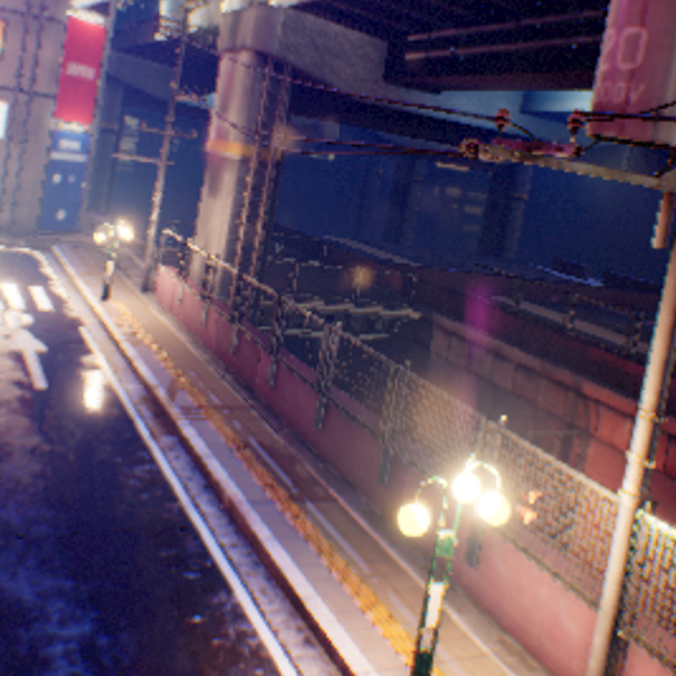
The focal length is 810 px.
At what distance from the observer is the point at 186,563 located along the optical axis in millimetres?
10580

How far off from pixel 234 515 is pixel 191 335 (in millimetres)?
9595

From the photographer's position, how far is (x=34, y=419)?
14268mm

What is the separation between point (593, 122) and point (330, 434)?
8.36 meters

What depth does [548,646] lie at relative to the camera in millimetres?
9315

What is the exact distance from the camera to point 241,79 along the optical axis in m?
23.6

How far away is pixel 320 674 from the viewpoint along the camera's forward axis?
29.2 ft

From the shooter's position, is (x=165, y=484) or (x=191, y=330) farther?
(x=191, y=330)

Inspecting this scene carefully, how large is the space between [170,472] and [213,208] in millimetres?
13667

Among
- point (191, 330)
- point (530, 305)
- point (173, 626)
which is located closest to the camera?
point (173, 626)

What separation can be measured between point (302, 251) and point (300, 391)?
2665 centimetres

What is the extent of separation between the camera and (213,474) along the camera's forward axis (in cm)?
1283

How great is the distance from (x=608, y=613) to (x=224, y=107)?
20.4 meters

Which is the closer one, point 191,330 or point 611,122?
point 611,122

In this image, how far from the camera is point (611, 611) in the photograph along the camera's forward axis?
8.18 m

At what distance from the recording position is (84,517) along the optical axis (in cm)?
1123

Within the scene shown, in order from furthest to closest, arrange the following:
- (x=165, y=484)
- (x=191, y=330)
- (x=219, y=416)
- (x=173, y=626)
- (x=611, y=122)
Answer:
1. (x=191, y=330)
2. (x=219, y=416)
3. (x=165, y=484)
4. (x=173, y=626)
5. (x=611, y=122)

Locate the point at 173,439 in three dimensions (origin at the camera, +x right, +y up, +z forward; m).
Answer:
(-2.87, -1.65, 14.46)

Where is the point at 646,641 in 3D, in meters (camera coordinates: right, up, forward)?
(2.80, -2.68, 7.91)

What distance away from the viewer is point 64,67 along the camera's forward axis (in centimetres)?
3179

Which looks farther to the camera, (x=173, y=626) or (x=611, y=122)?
(x=173, y=626)

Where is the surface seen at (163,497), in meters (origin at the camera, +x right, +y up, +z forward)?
(-2.55, -2.22, 12.24)

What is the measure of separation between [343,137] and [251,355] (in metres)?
39.3
